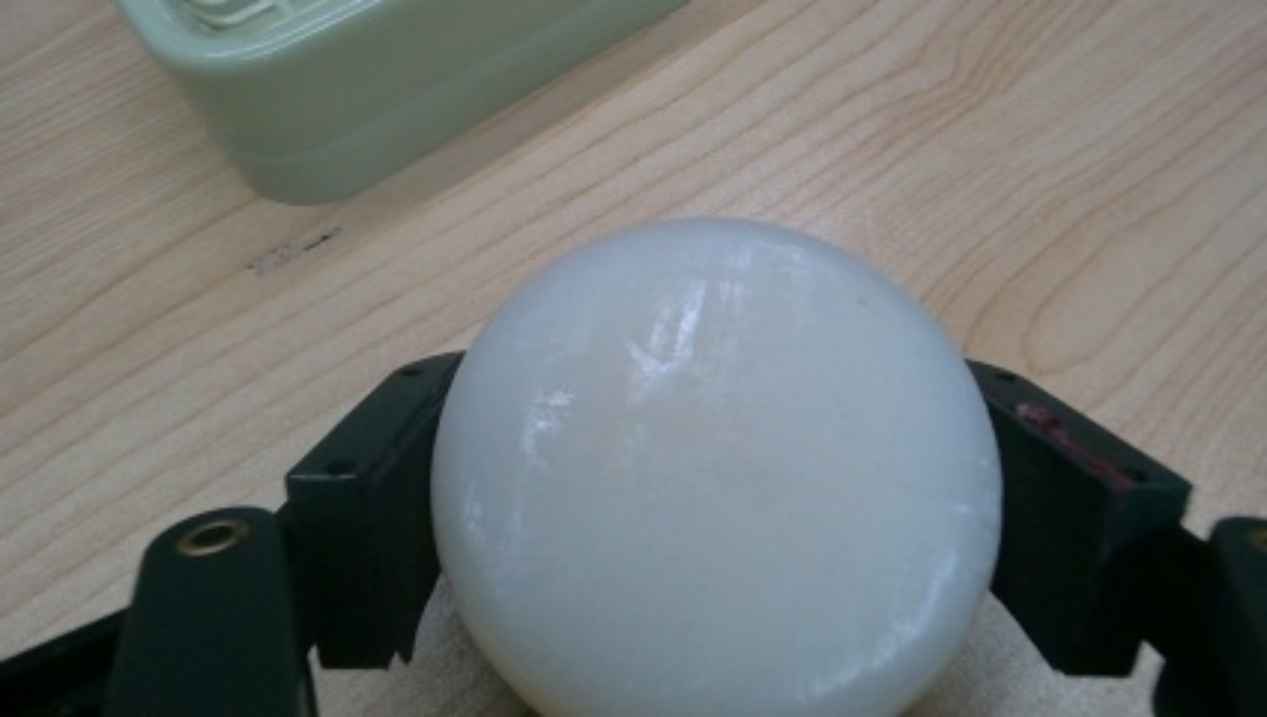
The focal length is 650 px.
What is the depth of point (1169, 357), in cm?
11.2
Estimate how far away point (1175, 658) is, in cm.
6.2
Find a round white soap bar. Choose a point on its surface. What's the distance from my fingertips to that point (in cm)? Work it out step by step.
Where the fingertips would meet: at (689, 402), depth ≈ 11.4 cm
Round white soap bar: at (715, 488), depth ≈ 6.7 cm
Forward = object depth − fingertip depth = 6.7 − 11.4 = -4.7 cm
Right of the fingertips ≈ -0.1 cm
Down from the fingertips ≈ 0.6 cm
Straight-line distance = √(forward² + right² + down²) = √((-4.7)² + (-0.1)² + 0.6²) = 4.7 cm
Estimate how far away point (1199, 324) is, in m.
0.115
